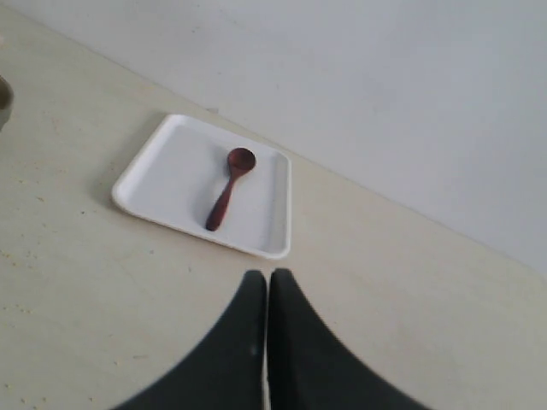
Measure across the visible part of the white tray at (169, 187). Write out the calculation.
Physical size ≈ 19.5 cm
Opposite edges: (135, 157), (290, 208)
Size in pixels = √((290 - 135)² + (208 - 157)²) = 163 px
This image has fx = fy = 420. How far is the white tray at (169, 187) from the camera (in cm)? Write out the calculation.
Distance = focal length · physical size / size in pixels = 420 · 19.5 / 163 = 50.2 cm
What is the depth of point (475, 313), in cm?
51.8
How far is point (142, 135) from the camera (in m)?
0.555
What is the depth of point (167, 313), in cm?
34.2
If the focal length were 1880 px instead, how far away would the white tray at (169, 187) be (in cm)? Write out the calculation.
Distance = focal length · physical size / size in pixels = 1880 · 19.5 / 163 = 224.9 cm
